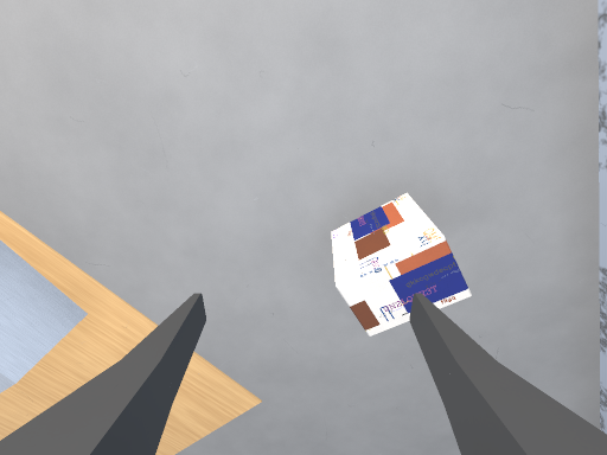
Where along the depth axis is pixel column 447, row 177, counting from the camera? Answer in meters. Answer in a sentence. Its depth is about 0.203 metres.
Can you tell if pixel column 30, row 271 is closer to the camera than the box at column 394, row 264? No.
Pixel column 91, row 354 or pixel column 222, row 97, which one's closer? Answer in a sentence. Pixel column 222, row 97 is the nearer one.
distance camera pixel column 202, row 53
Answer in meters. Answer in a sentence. That's 0.179 metres.
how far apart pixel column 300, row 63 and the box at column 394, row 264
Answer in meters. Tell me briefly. Looks like 0.130 metres.
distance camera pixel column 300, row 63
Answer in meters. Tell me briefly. Depth: 0.179 metres.
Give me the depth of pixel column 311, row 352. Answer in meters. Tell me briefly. Depth: 0.277 metres.
